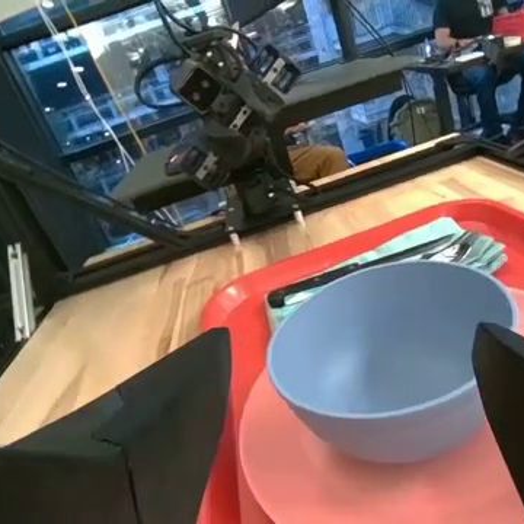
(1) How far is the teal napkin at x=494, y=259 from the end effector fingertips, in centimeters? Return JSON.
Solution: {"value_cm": 37.6}
